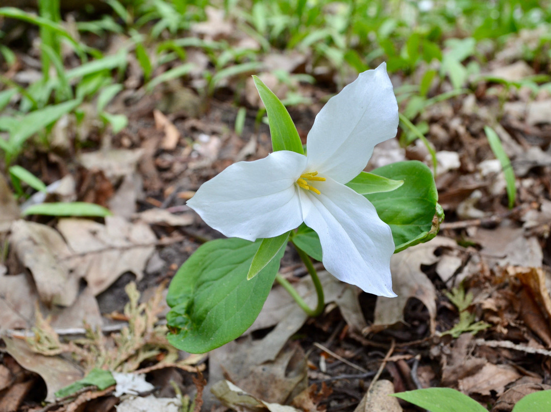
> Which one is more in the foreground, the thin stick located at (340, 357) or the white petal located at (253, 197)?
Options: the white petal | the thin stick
the white petal
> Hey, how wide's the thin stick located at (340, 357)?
0.2 centimetres.
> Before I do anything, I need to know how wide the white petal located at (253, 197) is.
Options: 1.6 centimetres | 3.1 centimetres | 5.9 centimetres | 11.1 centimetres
3.1 centimetres
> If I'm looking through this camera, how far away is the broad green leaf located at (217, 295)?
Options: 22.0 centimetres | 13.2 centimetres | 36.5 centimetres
22.0 centimetres
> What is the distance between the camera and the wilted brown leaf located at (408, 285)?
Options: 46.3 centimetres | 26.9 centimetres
26.9 centimetres
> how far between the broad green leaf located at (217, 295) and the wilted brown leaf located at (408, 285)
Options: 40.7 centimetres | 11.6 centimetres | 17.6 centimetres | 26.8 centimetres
11.6 centimetres
